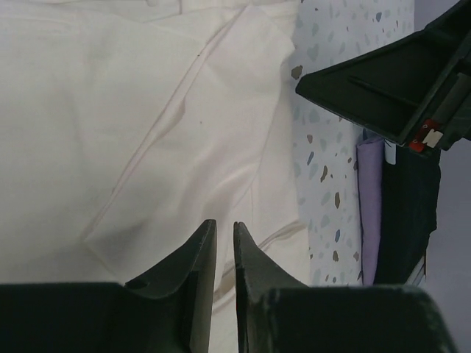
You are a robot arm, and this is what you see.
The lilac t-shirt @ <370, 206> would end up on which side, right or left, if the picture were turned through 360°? right
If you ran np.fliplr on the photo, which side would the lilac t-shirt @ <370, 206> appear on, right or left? left
